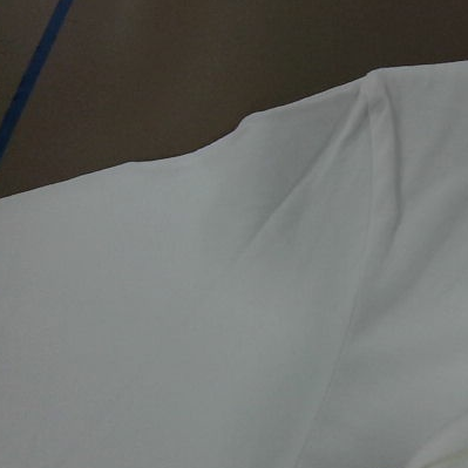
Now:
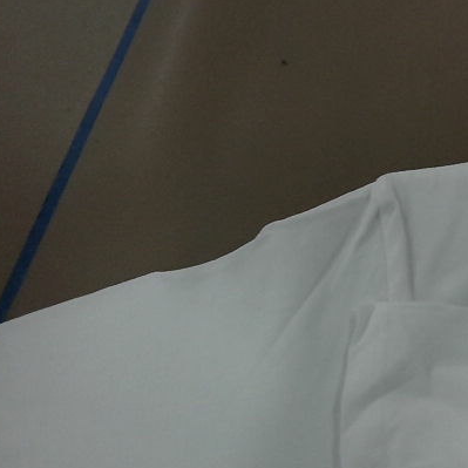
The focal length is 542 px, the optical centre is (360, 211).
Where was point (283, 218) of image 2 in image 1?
[265, 110]
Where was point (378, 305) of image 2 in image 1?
[359, 208]
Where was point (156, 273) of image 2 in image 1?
[132, 163]
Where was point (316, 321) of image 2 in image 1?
[293, 222]
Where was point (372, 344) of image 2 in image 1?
[350, 247]
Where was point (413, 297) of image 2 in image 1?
[397, 202]
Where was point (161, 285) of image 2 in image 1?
[136, 176]
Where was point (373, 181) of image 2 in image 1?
[363, 76]
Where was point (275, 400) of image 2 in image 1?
[247, 298]
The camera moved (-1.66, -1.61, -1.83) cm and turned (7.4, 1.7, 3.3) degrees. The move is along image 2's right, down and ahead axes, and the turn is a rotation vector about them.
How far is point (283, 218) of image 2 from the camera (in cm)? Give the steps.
Same point in image 1: (265, 110)
Lens distortion: small
Without the rotation = (265, 110) rotated by (-7.4, -1.7, -3.3) degrees = (246, 187)
Parallax in x = 246 - 283 = -37 px
Pixels from centre = 246 - 360 = -114 px
Depth = (focal length * move right - pixels from centre * move ahead) / parallax = (542 * (-1.66) - (-114) * (-1.83)) / (-37) = (-899.72 - 208.62) / (-37) = -1108.34 / (-37) = 30.0 cm
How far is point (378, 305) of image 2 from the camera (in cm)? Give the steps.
Same point in image 1: (359, 208)
Lens distortion: small
Without the rotation = (359, 208) rotated by (-7.4, -1.7, -3.3) degrees = (345, 279)
Parallax in x = 345 - 378 = -33 px
Pixels from centre = 345 - 360 = -15 px
Depth = (focal length * move right - pixels from centre * move ahead) / parallax = (542 * (-1.66) - (-15) * (-1.83)) / (-33) = (-899.72 - 27.45) / (-33) = -927.17 / (-33) = 28.1 cm
